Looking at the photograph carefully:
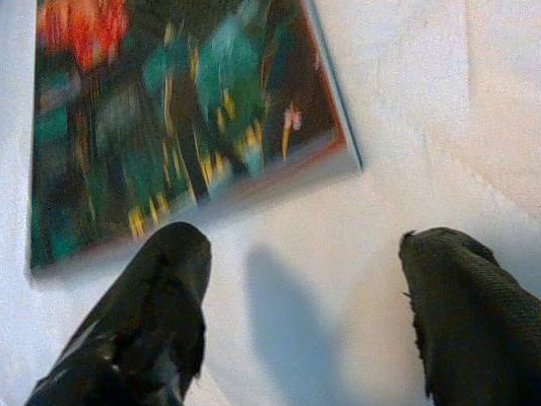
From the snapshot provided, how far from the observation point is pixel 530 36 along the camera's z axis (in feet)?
0.359

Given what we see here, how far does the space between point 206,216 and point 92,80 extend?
0.104 m

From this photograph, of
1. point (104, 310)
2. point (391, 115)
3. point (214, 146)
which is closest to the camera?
point (104, 310)

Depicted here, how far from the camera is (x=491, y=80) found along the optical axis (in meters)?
0.112

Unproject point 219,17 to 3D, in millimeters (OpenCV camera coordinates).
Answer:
(-20, -72, 160)

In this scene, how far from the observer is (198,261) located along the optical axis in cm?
9.5

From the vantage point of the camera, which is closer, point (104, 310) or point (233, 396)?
point (104, 310)

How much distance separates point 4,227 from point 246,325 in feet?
0.540

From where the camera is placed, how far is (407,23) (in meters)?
0.128

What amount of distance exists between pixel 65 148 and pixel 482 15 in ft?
0.614

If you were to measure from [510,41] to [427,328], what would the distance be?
8.1cm

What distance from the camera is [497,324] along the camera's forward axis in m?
0.065

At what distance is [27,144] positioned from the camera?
22.9 centimetres

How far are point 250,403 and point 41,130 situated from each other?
17.9 cm

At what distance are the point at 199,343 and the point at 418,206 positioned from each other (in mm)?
70

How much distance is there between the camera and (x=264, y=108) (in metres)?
0.140

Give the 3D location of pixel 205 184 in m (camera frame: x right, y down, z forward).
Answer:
(-0.024, -0.007, 0.151)

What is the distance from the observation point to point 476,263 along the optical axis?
0.079 m

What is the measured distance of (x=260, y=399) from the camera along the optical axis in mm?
137

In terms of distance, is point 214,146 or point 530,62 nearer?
point 530,62

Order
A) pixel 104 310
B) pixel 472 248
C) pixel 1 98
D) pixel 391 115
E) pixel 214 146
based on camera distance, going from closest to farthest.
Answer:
pixel 104 310 → pixel 472 248 → pixel 391 115 → pixel 214 146 → pixel 1 98

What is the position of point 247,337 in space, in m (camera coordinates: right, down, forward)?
(-0.008, 0.046, 0.140)

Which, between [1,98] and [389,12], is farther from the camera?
[1,98]
